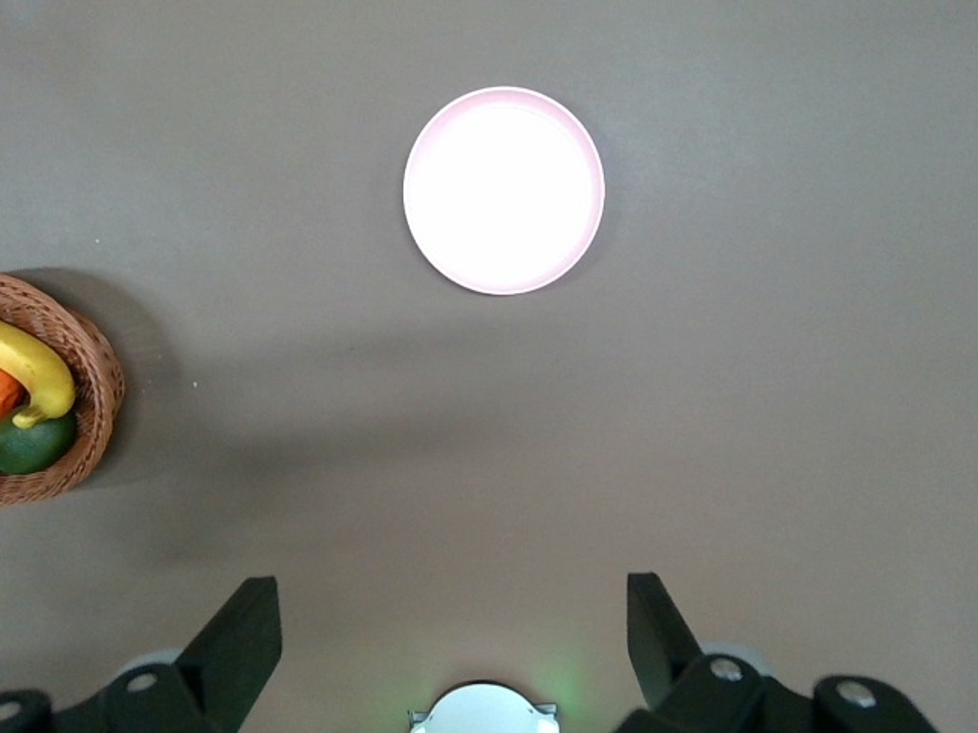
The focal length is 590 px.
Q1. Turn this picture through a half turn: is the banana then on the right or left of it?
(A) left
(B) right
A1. B

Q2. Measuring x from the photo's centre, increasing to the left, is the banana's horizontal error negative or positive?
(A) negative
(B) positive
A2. B

